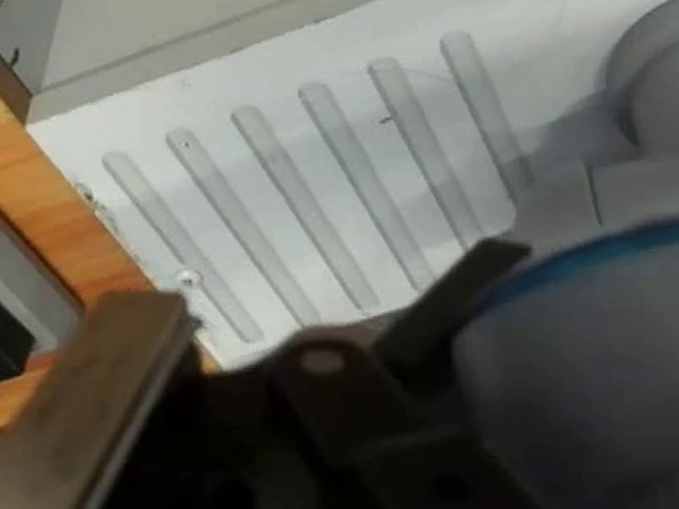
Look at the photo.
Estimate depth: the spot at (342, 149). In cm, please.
Estimated at 30.4 centimetres.
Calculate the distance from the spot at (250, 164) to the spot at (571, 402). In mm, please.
Close to 190 millimetres.
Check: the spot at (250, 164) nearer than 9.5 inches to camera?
No.
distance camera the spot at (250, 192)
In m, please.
0.313 metres or so.
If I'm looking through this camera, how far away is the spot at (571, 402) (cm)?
12.7 centimetres.
